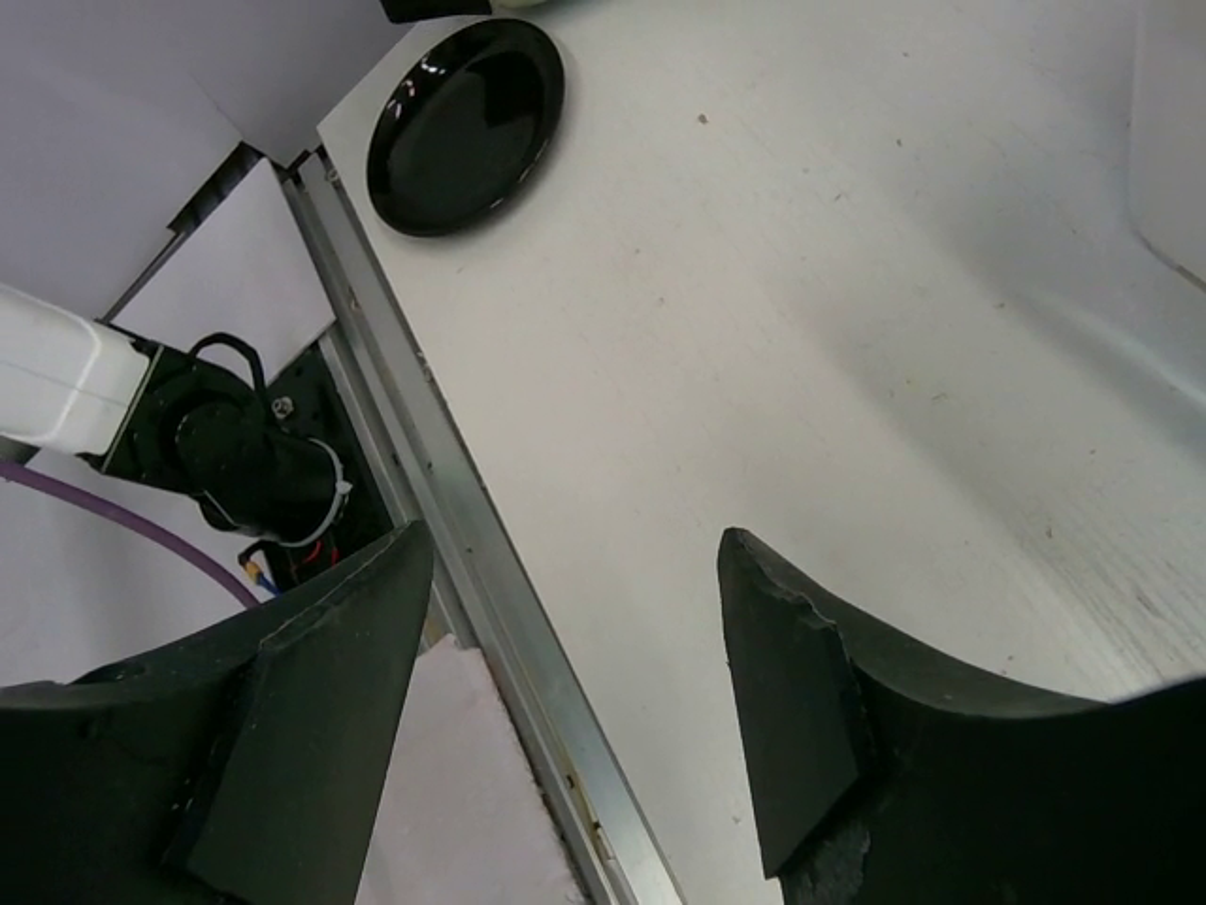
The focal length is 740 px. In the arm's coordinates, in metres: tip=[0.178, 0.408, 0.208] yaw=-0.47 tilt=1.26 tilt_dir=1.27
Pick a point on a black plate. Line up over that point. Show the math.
Black plate: pixel (466, 123)
Spot straight below the gripper: (794, 634)
Error right in the image ≈ -0.177 m
Error up in the image ≈ 0.324 m
Image right, in the arm's axes = (cos(yaw), sin(yaw)) = (cos(-0.47), sin(-0.47)) = (0.892, -0.453)
Image up, in the arm's axes = (-sin(yaw), cos(yaw)) = (0.453, 0.892)
Move = error right × image right + error up × image up = -0.177 × (0.892, -0.453) + 0.324 × (0.453, 0.892) = (-0.011, 0.369) m
Goal = tip + move = (0.178, 0.408) + (-0.011, 0.369) = (0.167, 0.777) m
Distance to move = √((-0.011)² + 0.369²) = 0.369 m
Lined up before moving (within 0.02 m)? 0.369 ≥ 0.02, so no
